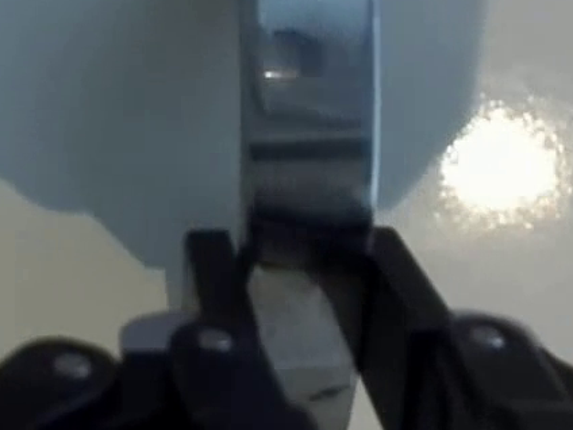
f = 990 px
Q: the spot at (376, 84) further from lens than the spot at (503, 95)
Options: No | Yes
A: No
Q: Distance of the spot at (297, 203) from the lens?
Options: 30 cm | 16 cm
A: 16 cm
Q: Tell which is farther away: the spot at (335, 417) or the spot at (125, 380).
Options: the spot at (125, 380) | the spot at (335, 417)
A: the spot at (335, 417)
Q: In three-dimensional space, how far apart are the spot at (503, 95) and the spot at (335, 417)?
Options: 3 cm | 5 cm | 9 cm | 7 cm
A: 7 cm
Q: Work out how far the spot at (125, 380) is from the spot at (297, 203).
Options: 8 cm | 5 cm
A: 5 cm
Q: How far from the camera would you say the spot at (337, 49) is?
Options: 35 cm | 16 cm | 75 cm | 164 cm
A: 16 cm
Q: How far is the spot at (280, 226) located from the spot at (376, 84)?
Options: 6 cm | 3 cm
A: 3 cm
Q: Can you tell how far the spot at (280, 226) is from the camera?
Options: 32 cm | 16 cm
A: 16 cm
